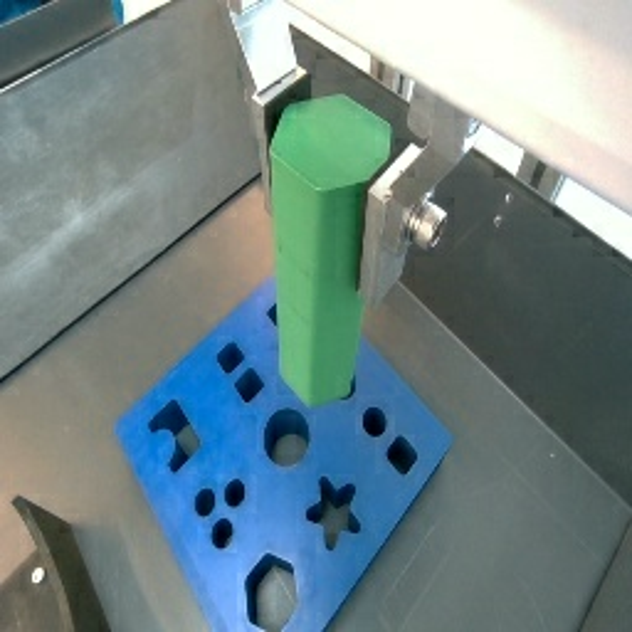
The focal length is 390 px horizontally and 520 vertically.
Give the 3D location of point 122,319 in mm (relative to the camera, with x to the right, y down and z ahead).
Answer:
(-234, 4, 480)

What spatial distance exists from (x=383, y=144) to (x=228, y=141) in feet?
1.587

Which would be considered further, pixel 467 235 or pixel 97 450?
pixel 97 450

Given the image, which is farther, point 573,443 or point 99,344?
point 99,344

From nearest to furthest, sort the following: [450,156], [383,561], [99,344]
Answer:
[450,156], [383,561], [99,344]

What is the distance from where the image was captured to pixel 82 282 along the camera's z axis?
0.479 metres

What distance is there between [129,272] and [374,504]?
379mm

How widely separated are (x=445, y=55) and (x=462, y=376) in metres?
0.394

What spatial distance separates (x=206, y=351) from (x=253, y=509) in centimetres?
13.2

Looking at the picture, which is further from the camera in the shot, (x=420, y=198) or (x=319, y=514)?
(x=319, y=514)

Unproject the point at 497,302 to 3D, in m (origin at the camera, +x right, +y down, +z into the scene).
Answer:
(0.187, -0.010, 0.380)

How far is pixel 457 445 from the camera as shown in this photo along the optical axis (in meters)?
0.394

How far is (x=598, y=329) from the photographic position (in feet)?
1.026

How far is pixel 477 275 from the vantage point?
385 mm

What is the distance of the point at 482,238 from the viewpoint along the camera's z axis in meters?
0.361

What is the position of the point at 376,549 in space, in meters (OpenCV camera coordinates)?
(0.055, 0.143, 0.312)

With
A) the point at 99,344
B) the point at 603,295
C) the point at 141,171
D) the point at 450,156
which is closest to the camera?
the point at 450,156

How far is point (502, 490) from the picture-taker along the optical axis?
37.3cm

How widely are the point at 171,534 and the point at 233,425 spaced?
85 millimetres

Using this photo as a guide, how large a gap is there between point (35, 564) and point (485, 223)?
48.0cm

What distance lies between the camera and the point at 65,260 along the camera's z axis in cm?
46.2

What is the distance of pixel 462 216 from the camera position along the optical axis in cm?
36.7

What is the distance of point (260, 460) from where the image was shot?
346mm
